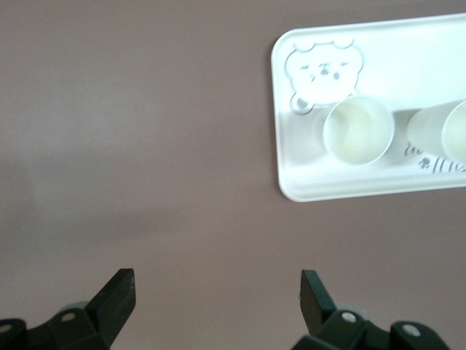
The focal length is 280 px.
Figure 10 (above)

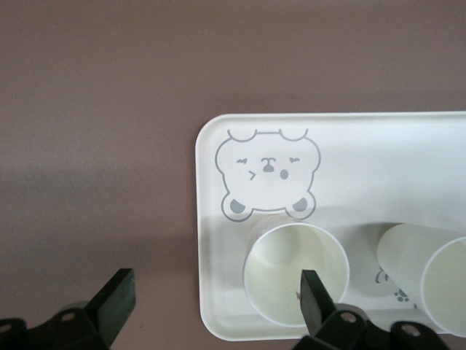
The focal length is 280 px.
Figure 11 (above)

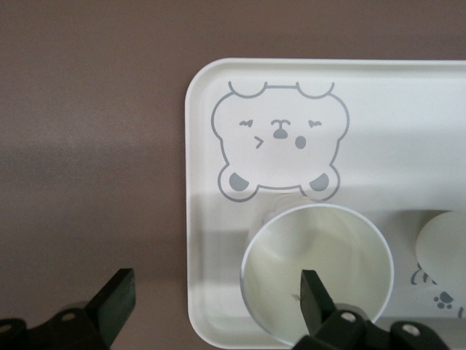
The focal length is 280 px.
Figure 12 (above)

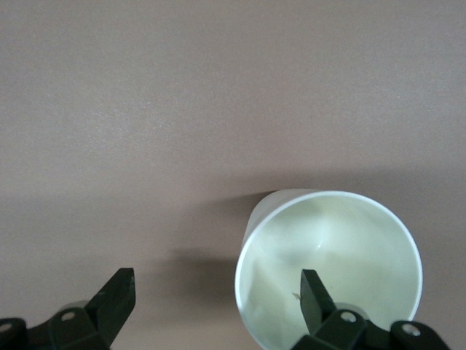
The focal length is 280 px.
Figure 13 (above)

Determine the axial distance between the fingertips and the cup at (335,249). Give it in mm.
20 mm
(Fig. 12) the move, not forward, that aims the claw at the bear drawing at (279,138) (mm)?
right by 44 mm; up by 87 mm
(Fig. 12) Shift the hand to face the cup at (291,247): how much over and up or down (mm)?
right by 55 mm; up by 3 mm
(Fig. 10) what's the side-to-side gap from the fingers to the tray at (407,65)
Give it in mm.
right by 234 mm
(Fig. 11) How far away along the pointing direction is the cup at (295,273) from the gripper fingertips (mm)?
112 mm
